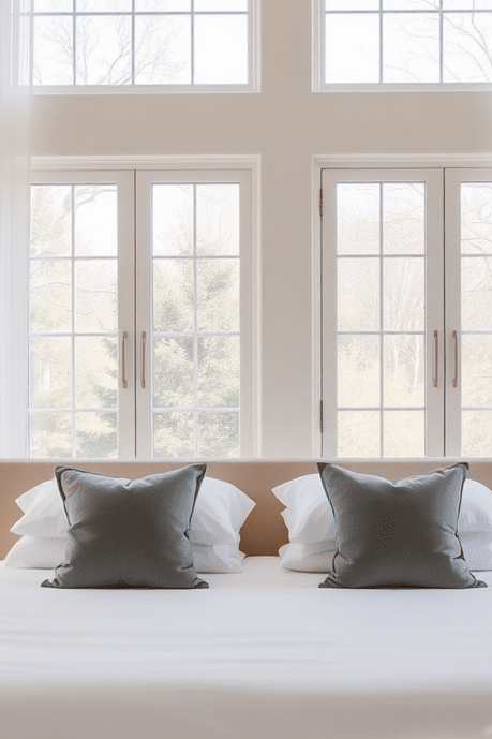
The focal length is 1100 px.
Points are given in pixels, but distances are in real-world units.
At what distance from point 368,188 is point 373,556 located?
1.81 meters

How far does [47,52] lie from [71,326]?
1.21 meters

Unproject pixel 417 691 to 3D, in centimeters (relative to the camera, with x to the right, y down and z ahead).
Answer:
(39, 72, 249)

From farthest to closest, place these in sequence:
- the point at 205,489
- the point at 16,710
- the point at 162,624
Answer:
the point at 205,489, the point at 162,624, the point at 16,710

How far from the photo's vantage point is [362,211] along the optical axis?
4.69 m

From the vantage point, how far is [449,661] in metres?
2.65

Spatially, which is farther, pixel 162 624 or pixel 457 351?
pixel 457 351

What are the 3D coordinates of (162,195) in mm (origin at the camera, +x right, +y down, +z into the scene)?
(-360, -749, 4723)

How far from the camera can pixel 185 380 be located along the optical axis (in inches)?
186

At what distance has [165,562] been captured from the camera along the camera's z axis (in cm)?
355

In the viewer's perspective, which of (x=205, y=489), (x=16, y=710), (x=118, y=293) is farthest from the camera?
(x=118, y=293)

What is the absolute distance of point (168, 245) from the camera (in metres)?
4.72

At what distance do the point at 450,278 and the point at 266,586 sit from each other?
1729 millimetres

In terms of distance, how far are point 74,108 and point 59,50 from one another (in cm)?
33

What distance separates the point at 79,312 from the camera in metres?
4.73

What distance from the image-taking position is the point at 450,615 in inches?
123

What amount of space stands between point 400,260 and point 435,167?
42cm

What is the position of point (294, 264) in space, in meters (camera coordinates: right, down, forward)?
(0.20, -0.44, 4.62)

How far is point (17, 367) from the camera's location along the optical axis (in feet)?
15.0

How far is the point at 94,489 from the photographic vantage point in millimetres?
3678

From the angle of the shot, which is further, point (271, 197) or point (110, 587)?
point (271, 197)

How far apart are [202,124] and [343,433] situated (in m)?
1.44

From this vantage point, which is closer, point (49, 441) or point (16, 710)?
point (16, 710)
